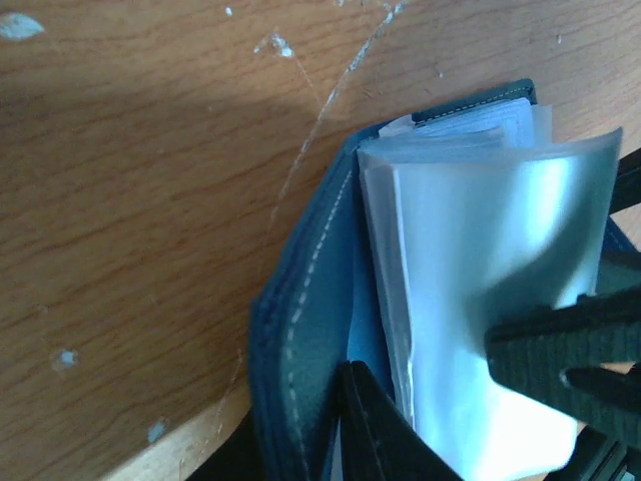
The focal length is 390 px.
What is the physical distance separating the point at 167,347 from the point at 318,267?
0.040 m

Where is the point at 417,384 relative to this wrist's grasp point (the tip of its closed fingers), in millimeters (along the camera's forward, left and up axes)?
(7, -25, -2)

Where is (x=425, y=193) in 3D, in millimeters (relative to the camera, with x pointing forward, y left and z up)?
(85, -23, 10)

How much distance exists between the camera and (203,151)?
0.277 feet

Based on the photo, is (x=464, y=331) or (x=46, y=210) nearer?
(x=46, y=210)

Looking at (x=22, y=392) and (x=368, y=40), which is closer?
(x=22, y=392)

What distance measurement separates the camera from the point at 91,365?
80mm

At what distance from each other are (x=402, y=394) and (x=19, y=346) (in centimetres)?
8.7

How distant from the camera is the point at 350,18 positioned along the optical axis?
9.8 centimetres

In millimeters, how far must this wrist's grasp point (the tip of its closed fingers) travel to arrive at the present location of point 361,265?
31

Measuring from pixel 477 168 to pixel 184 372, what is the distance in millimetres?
81

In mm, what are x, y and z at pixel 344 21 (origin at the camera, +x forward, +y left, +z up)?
(97, -7, 55)

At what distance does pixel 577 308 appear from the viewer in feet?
0.253

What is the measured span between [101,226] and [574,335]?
0.093 m

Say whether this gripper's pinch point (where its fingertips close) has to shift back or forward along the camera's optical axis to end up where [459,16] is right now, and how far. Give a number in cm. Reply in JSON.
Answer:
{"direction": "forward", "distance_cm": 2.3}

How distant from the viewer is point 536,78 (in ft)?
0.475

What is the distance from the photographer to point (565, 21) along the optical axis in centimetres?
14.8

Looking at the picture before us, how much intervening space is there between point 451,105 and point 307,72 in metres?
0.050

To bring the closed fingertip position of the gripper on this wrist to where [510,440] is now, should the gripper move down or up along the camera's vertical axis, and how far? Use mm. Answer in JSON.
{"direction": "down", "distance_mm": 20}

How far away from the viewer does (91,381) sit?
81 mm

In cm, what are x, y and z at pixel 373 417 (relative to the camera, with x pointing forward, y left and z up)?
(6.6, -0.9, -3.0)

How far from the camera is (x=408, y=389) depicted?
103 millimetres

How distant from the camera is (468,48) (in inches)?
4.83

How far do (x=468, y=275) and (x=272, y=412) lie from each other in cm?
5.4
